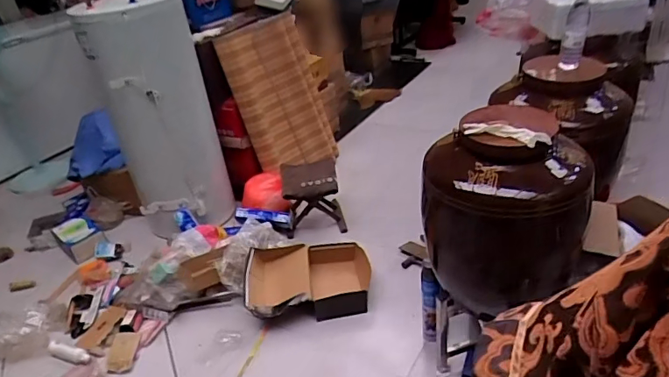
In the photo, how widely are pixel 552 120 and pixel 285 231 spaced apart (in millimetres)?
1222

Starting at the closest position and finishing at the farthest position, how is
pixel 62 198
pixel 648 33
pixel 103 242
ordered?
pixel 648 33
pixel 103 242
pixel 62 198

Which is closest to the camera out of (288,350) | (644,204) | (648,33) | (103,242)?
(644,204)

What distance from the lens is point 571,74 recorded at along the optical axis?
4.866 ft

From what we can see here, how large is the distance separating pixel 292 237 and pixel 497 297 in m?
1.08

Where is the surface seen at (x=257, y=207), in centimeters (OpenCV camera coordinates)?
(-34.8, 8.5, 222.4)

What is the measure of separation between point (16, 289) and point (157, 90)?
42.59 inches

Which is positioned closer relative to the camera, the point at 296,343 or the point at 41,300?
the point at 296,343

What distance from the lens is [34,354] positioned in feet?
5.84

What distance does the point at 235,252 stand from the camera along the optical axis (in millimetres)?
1988

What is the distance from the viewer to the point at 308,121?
2.52m

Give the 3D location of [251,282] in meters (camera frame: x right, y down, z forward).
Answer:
(-0.323, 0.367, 1.913)

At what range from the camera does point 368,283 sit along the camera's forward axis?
1.97m

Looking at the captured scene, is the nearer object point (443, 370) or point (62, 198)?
point (443, 370)

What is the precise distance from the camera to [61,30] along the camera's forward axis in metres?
2.25

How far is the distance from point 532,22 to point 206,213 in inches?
63.78

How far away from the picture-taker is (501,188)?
1172 mm

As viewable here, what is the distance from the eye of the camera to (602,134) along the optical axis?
1455 millimetres

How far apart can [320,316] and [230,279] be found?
37.7 centimetres

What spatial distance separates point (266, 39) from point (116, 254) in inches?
45.77

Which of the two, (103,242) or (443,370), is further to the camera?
(103,242)

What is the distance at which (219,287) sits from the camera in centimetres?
192.5

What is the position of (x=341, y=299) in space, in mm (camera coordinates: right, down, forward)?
(24, 409, 1812)
